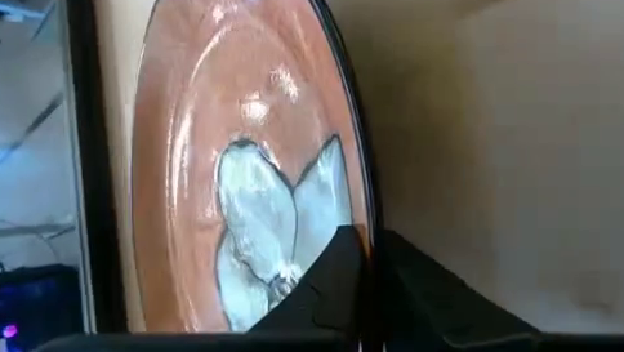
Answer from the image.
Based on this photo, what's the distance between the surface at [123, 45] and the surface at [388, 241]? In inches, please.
10.3in
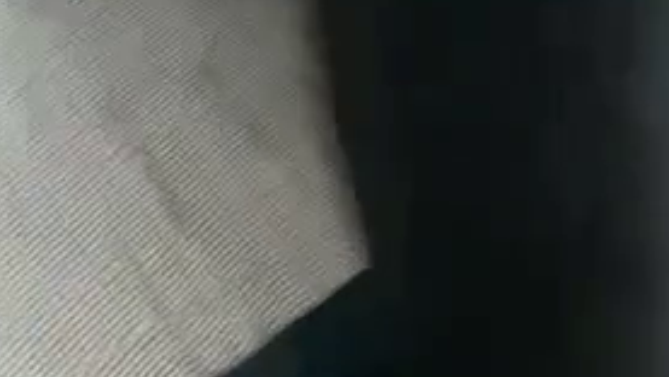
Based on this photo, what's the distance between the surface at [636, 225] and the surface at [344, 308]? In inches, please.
1.3in
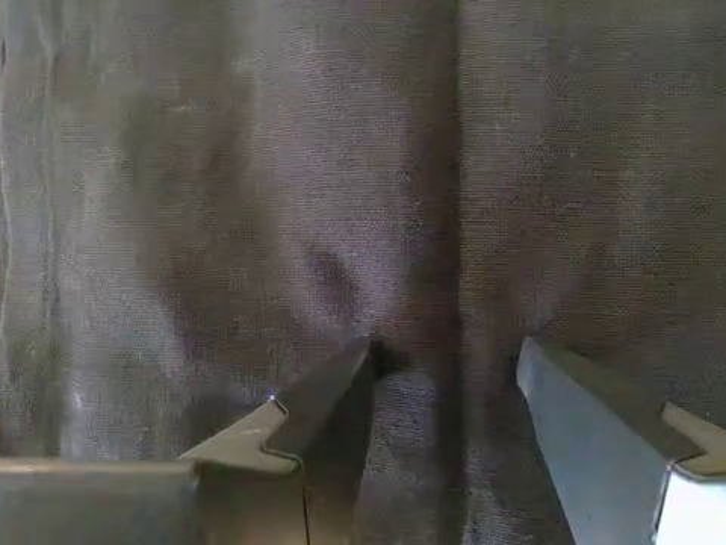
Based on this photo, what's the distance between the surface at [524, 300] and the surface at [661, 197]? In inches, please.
1.5in
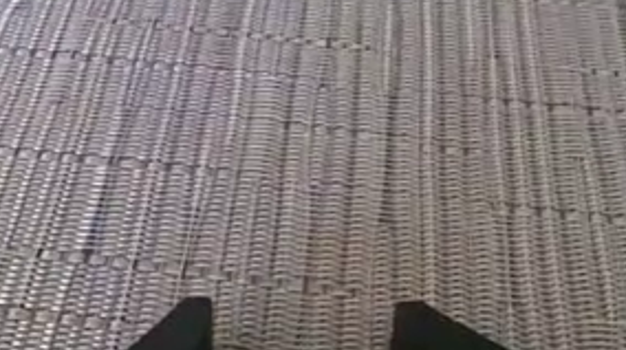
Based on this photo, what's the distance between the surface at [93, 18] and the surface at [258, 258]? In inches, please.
2.7in
